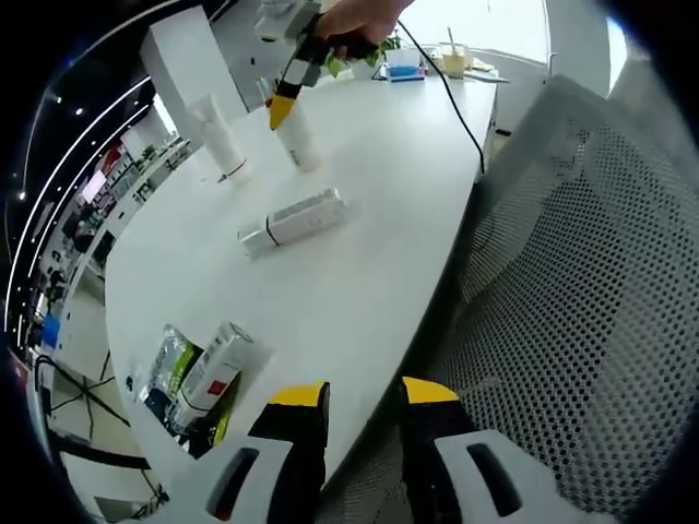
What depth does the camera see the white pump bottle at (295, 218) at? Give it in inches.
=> 8.8 inches or so.
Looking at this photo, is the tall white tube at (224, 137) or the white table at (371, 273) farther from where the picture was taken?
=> The tall white tube is deeper.
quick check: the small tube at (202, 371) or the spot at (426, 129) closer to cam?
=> The small tube at (202, 371), it seems.
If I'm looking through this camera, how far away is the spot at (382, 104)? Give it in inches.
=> The spot at (382, 104) sits about 18.4 inches away.
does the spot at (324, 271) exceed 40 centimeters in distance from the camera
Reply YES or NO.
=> NO
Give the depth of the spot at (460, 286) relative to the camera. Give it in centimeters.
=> Maybe 18.9 centimeters.
